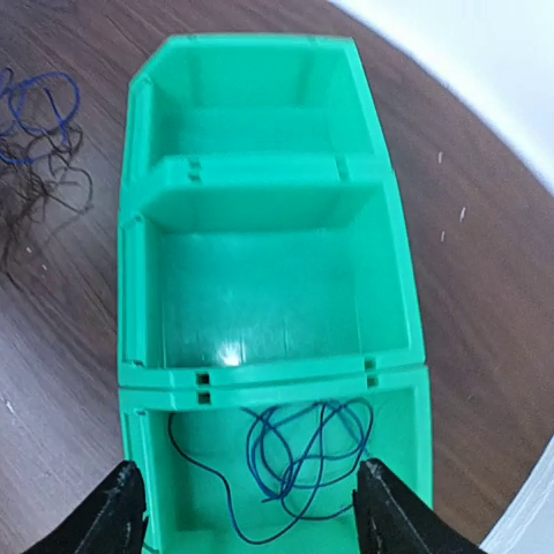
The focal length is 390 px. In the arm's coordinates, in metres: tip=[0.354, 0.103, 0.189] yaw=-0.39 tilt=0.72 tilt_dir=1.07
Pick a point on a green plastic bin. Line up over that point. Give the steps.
Green plastic bin: at (187, 508)
Going straight down, the gripper lands at: (227, 427)
Offset right in the image ≈ -0.029 m
Offset up in the image ≈ -0.061 m
Image right, in the arm's axes = (cos(yaw), sin(yaw)) = (cos(-0.39), sin(-0.39)) = (0.925, -0.380)
Image up, in the arm's axes = (-sin(yaw), cos(yaw)) = (0.380, 0.925)
Move = offset right · image right + offset up · image up = -0.029 · (0.925, -0.380) + (-0.061) · (0.380, 0.925) = (-0.050, -0.045) m
New position = tip + move = (0.354, 0.103) + (-0.050, -0.045) = (0.304, 0.058) m
Distance to move = √((-0.050)² + (-0.045)²) = 0.067 m
Lined up before the move (within 0.02 m)? 0.067 ≥ 0.02, so no
